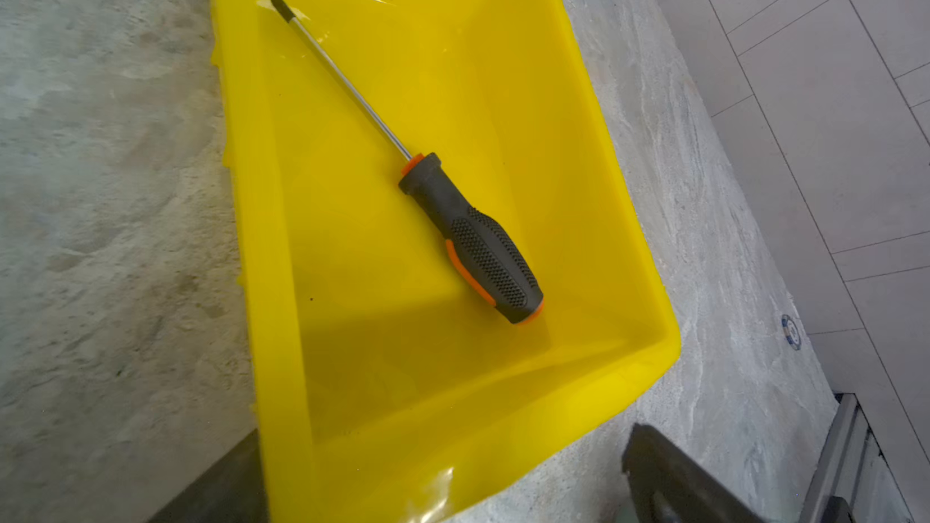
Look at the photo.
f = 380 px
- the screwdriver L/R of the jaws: right
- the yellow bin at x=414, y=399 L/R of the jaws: left
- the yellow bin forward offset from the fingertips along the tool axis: 5.6 centimetres
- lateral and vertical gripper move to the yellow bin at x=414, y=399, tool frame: 1.9 centimetres left, 5.6 centimetres down
